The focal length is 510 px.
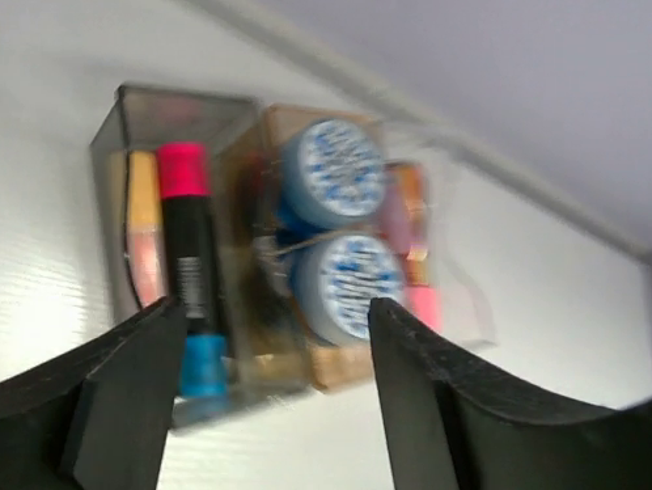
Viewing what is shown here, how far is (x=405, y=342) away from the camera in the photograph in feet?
0.348

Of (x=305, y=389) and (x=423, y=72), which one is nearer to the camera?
(x=305, y=389)

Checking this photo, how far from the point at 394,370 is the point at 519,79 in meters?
0.418

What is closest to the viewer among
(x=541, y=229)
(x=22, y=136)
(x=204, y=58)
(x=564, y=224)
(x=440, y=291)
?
(x=22, y=136)

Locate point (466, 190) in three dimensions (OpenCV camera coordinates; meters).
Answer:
(0.135, -0.052, 0.504)

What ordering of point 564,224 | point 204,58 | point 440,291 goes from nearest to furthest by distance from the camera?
1. point 204,58
2. point 440,291
3. point 564,224

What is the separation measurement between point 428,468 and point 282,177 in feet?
0.712

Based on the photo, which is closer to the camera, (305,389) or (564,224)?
(305,389)

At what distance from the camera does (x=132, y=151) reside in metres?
0.280

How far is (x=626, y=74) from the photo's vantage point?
17.47 inches

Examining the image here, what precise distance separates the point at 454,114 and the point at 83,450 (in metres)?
0.493

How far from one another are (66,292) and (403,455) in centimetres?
21.1

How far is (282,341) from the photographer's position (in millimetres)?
278

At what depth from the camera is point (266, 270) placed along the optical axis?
28.2 centimetres

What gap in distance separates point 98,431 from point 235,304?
0.722 feet

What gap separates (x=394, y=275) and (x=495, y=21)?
0.234 m

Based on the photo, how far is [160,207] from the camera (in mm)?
277

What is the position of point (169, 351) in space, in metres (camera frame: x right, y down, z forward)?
(-0.040, 0.027, 0.127)

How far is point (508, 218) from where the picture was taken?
0.540m

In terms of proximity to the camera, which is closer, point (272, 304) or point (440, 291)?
point (272, 304)

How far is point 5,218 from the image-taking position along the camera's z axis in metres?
0.244

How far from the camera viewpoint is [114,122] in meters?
0.249

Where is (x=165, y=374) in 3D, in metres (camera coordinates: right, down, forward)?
(-0.039, 0.032, 0.123)
